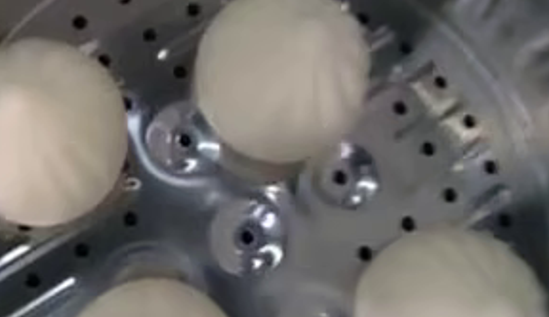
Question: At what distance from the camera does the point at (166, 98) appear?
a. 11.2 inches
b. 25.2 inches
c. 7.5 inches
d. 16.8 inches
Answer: a

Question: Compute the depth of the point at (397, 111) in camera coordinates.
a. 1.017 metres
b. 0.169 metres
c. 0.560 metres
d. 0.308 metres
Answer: d

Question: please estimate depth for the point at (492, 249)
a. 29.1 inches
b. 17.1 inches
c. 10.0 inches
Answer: c

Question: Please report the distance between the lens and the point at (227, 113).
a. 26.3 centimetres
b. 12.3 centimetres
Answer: a

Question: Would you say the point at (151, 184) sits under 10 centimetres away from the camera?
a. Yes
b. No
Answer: b

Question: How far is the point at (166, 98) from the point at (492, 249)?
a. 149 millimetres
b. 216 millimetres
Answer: a

